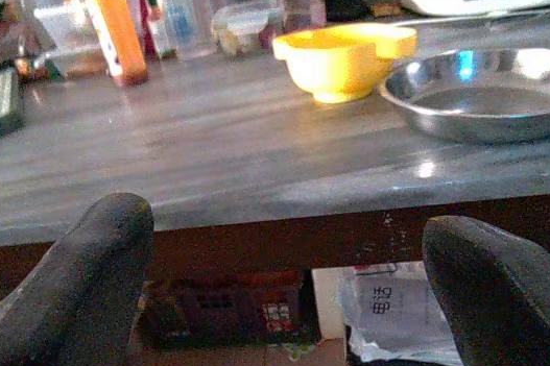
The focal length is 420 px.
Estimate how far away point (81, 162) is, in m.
0.383
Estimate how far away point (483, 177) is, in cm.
26.0
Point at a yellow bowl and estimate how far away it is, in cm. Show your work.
Pixel: (341, 59)
Edge pixels: (289, 72), (415, 50)
Span in the image = sqrt((415 - 289)**2 + (72 - 50)**2) = 128 px
Actual span ~ 11.4 cm
Distance = focal length * actual span / span in the image = 420 * 11.4 / 128 = 37.4 cm
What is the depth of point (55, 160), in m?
0.396
